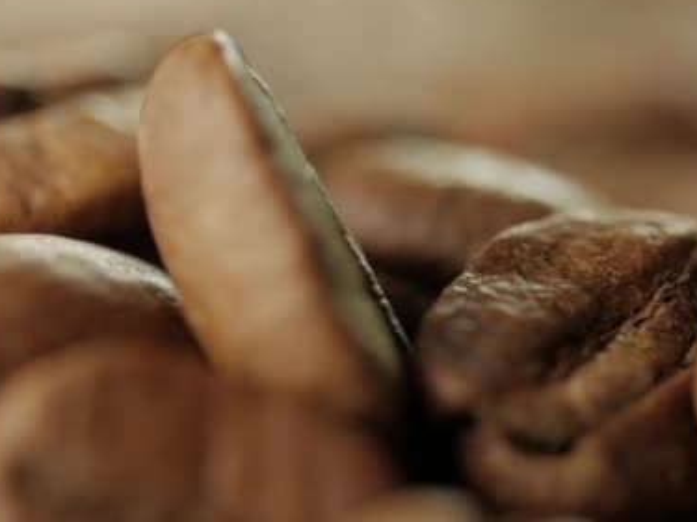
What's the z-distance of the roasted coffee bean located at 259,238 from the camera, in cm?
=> 4.7 cm
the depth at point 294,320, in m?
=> 0.046 m
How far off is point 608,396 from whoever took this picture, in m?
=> 0.050 m
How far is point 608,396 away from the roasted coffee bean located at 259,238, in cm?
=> 1.1 cm
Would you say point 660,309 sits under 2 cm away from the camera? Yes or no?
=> no
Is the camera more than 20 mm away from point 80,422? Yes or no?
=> yes
